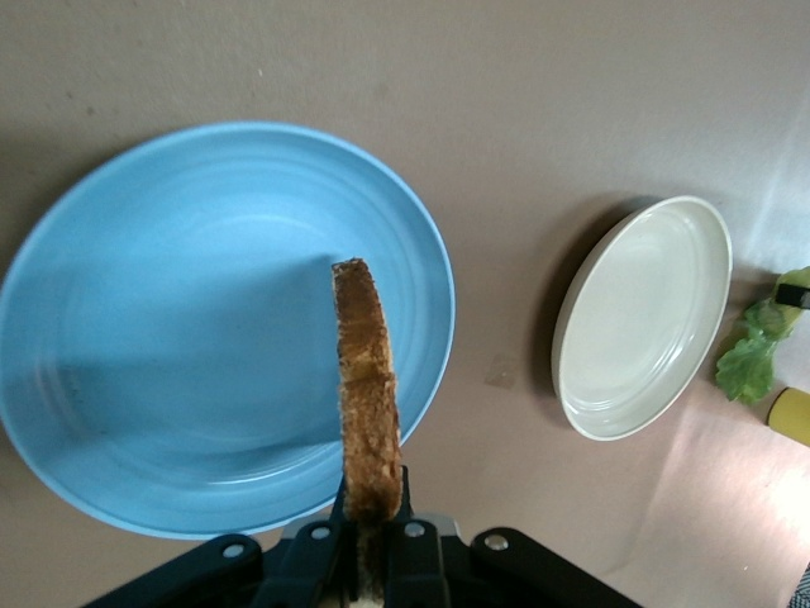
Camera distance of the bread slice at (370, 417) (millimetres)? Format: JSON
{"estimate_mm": 122}

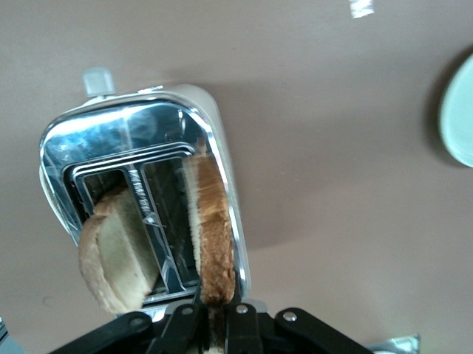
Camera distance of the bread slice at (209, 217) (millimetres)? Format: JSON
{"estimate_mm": 133}

